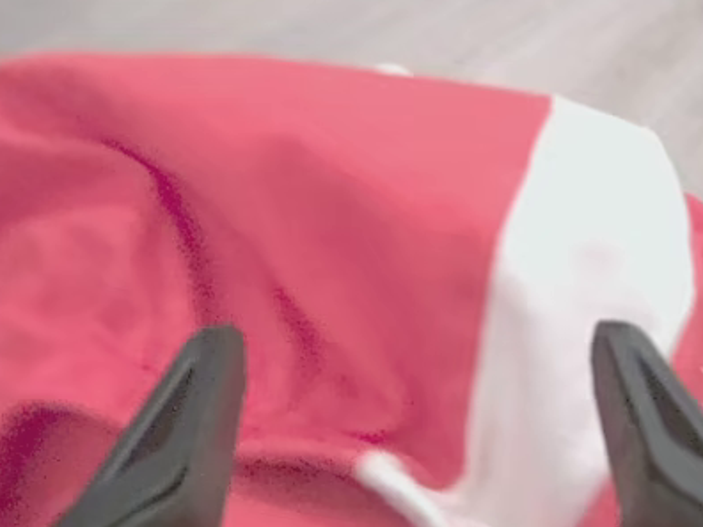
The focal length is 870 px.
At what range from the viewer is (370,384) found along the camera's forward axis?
159 mm

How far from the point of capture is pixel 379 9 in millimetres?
1321

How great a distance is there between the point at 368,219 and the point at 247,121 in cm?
3.3

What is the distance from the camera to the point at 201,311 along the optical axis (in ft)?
0.59

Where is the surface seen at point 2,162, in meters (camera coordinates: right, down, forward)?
(-0.076, -0.022, 0.196)

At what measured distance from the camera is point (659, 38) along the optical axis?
130.4 centimetres

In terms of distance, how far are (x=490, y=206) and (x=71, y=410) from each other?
0.09 m

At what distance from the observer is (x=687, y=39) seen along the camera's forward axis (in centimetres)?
130.0

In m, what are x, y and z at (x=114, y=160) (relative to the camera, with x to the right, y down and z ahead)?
(-0.050, -0.022, 0.190)

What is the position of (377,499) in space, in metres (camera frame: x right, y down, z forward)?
(0.004, 0.039, 0.144)

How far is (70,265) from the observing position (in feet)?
0.60

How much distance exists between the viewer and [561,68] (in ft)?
3.96

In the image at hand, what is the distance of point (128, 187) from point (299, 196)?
43 millimetres

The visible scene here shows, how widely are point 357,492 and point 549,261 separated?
0.170 ft

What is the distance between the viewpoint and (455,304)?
152 millimetres

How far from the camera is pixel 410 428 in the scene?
154 millimetres
